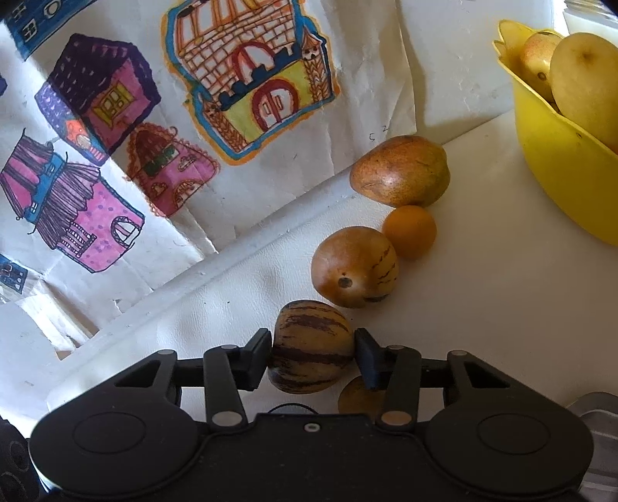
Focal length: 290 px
Query: In the image, is the brown fruit @ (354, 267) up or down from the striped fruit @ (311, 345)?
Result: up
Query: Is the measured width of the striped fruit @ (311, 345) below 20 mm? (Y/N)
Result: N
